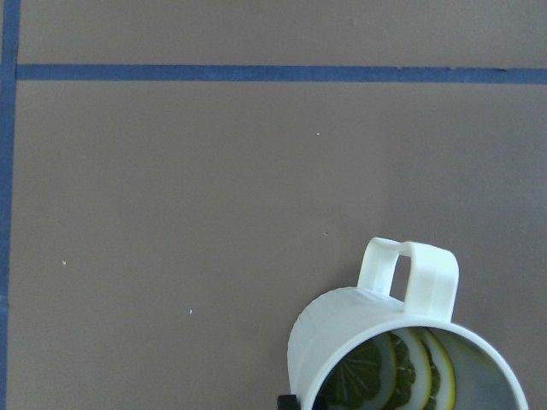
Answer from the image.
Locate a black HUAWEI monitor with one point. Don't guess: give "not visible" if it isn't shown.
not visible
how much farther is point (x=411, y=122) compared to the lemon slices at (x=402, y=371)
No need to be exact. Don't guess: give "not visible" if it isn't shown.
around 4 cm
